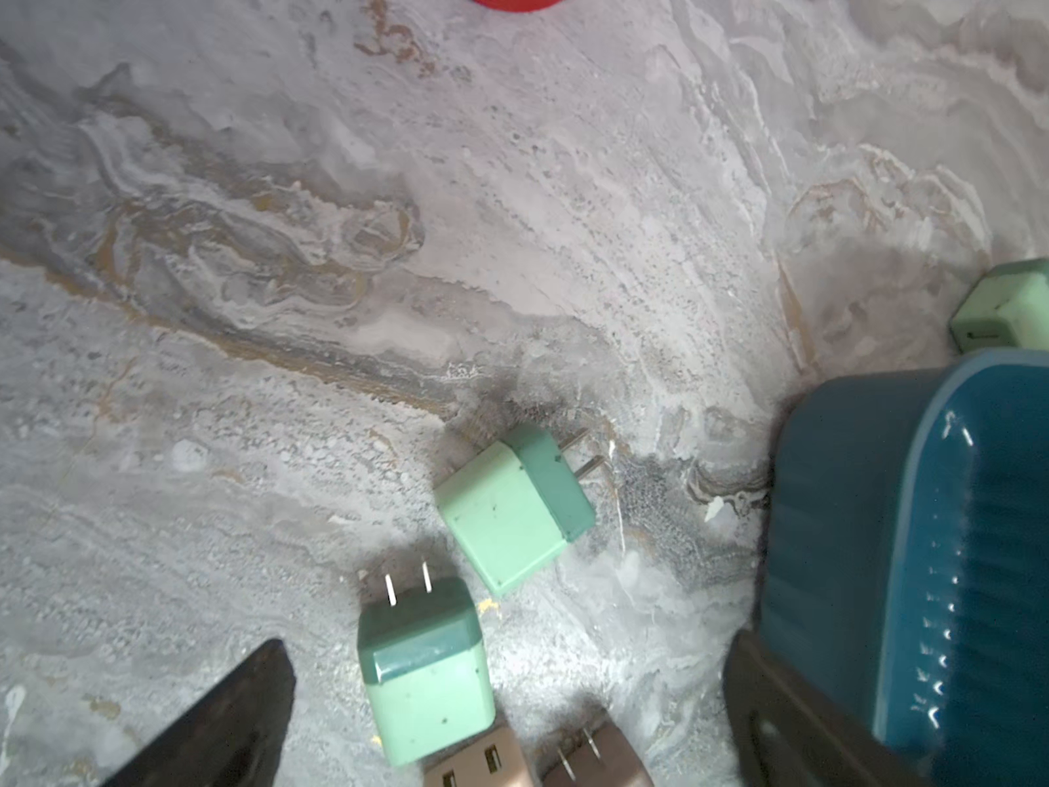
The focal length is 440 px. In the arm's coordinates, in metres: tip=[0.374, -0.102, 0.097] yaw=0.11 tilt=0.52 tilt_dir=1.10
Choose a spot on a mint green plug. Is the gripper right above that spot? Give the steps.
Mint green plug: pixel (1019, 309)
Spot straight below the gripper: (459, 552)
Error right in the picture ≈ 0.280 m
Error up in the picture ≈ 0.086 m
Picture right, in the arm's axes = (cos(yaw), sin(yaw)) = (cos(0.11), sin(0.11)) = (0.994, 0.110)
Picture up, in the arm's axes = (-sin(yaw), cos(yaw)) = (-0.110, 0.994)
Move = error right * picture right + error up * picture up = 0.280 * (0.994, 0.110) + 0.086 * (-0.110, 0.994) = (0.269, 0.116) m
Goal = tip + move = (0.374, -0.102) + (0.269, 0.116) = (0.643, 0.014) m
Length of the move = sqrt(0.269^2 + 0.116^2) = 0.293 m
Lined up (within 0.02 m)? 0.293 >= 0.02, so no
